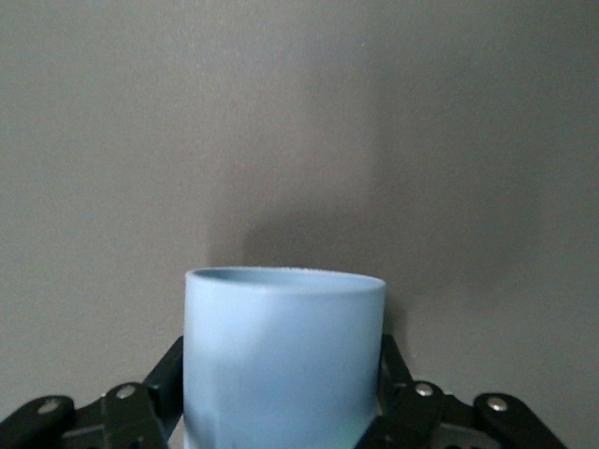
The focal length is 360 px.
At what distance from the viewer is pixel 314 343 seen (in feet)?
0.373

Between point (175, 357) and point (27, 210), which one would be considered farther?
point (27, 210)

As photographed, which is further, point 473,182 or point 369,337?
point 473,182

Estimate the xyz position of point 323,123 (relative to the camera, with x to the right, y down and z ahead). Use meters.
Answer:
(0.011, -0.051, 0.179)

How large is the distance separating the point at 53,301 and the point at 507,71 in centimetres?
25.6

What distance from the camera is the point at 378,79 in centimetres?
17.7

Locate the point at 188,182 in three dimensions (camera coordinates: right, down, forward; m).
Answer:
(-0.057, -0.022, 0.183)

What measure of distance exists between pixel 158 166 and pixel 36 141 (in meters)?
0.067

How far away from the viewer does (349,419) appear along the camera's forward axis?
0.122 meters

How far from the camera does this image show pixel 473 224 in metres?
0.175

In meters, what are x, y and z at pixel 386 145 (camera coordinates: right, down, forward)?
(0.041, -0.039, 0.177)

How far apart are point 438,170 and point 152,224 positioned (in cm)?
14.5

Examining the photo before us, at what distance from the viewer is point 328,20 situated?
7.04 inches

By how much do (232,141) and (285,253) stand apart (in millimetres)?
62

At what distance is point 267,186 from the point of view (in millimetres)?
180

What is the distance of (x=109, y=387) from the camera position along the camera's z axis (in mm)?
184

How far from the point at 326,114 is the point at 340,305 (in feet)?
0.335

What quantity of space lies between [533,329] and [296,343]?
129 millimetres

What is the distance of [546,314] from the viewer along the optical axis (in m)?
0.173

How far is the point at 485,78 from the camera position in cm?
17.5

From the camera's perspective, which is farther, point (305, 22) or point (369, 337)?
point (305, 22)
